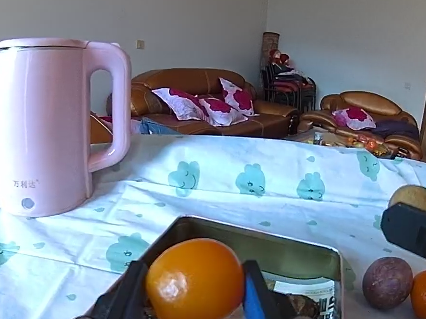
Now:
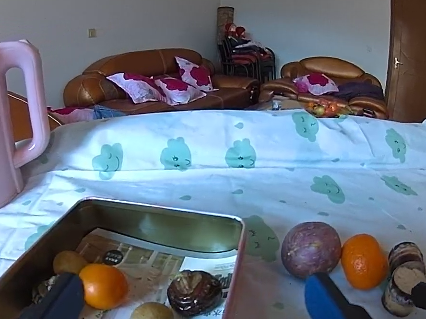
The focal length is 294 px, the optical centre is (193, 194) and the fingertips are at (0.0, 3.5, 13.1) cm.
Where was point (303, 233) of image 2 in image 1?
[386, 267]
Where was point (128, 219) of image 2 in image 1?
[220, 239]
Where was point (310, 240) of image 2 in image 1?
[393, 273]
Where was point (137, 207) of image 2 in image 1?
[239, 230]
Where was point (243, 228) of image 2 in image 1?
[341, 258]
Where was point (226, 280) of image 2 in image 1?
[321, 305]
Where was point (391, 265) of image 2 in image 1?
out of view
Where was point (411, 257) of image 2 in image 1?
out of view
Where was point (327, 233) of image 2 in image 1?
[404, 268]
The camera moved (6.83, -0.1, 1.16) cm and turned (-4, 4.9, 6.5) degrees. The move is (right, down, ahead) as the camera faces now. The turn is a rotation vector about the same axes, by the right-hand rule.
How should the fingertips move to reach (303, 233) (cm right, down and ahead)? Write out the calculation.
In image 1: (386, 267)
Lens distortion: too large to triangulate
Estimated depth ≈ 21.1 cm
Right of the camera ≈ 8.4 cm
Down from the camera ≈ 3.0 cm
From the fingertips = (right, down, depth) - fingertips = (8.4, 3.0, 21.1) - (0.0, 3.5, 13.1) = (8.4, -0.5, 8.0) cm
Between the fingers? no
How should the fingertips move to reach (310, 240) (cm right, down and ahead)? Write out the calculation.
In image 1: (393, 273)
Lens distortion: too large to triangulate
Estimated depth ≈ 20.5 cm
Right of the camera ≈ 8.7 cm
Down from the camera ≈ 3.4 cm
From the fingertips = (right, down, depth) - fingertips = (8.7, 3.4, 20.5) - (0.0, 3.5, 13.1) = (8.7, -0.1, 7.4) cm
Between the fingers? no
